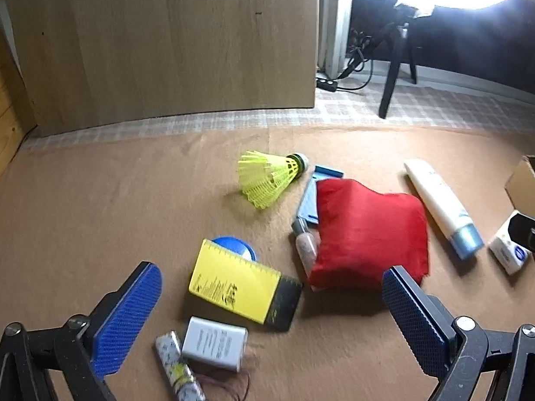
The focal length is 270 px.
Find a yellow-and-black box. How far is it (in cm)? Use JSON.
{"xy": [242, 288], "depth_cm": 22.4}
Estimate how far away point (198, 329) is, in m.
0.19
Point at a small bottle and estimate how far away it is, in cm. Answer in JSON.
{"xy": [305, 248], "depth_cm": 24.4}
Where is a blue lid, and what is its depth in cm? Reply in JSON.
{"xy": [234, 244], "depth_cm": 25.3}
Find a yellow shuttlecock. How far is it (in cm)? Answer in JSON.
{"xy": [269, 175], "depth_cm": 27.6}
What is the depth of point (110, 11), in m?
0.30
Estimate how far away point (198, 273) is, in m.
0.22
